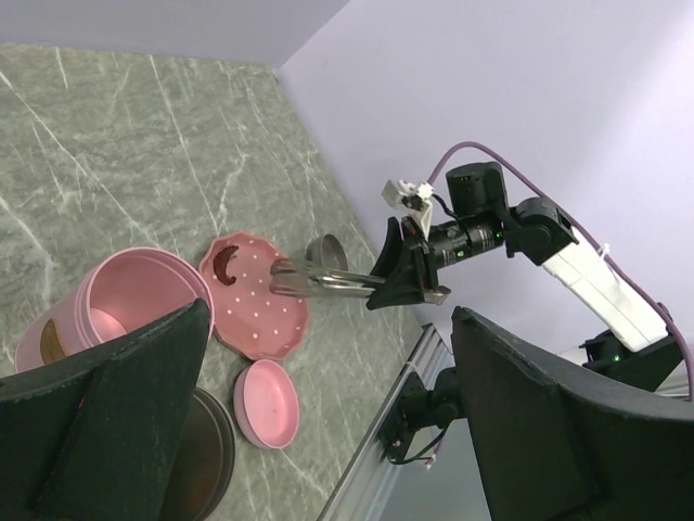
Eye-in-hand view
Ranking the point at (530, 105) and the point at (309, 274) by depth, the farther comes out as the point at (530, 105).
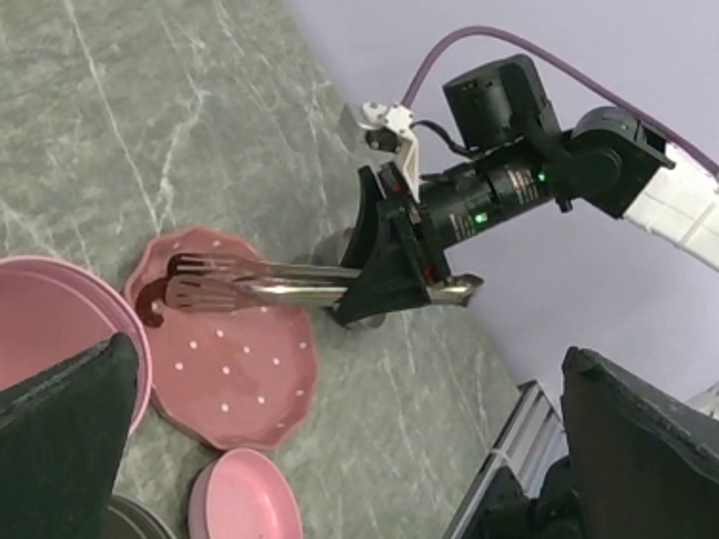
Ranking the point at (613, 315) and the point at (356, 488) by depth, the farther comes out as the point at (613, 315).
